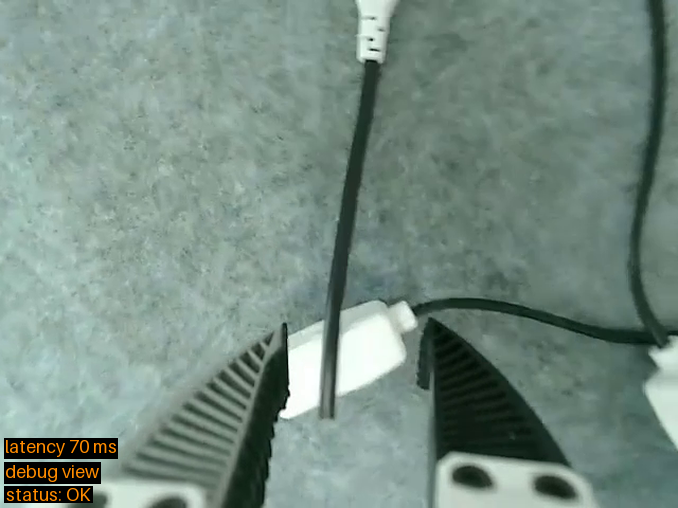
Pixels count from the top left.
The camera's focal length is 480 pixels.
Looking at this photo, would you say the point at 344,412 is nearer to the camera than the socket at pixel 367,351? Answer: no
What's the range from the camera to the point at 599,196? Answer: 0.174 meters or so.
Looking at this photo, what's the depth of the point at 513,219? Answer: Approximately 0.178 meters.
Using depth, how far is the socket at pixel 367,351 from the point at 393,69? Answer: Roughly 0.106 meters in a straight line.
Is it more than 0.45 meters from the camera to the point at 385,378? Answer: no
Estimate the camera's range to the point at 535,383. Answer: Looks like 0.180 meters.
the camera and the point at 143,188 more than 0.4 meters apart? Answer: no
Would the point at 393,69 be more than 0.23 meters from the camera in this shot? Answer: no
